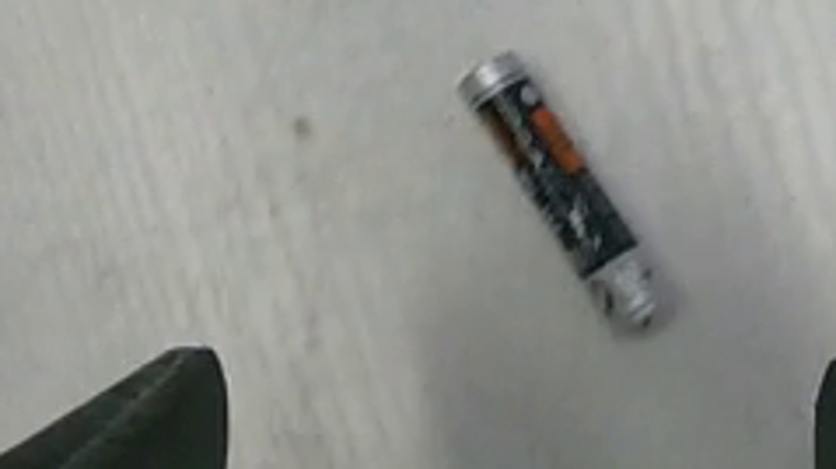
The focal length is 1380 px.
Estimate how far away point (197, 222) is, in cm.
20.4
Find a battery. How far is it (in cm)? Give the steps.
Pixel: (498, 85)
Edge pixels: (482, 63), (652, 324)
Apparent size = √((652 − 482)² + (324 − 63)²) = 311 px
True size ≈ 4.5 cm
Depth = focal length × true size / apparent size = 1380 × 4.5 / 311 = 20.0 cm
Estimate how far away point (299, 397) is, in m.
0.202
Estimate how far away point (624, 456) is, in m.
0.197
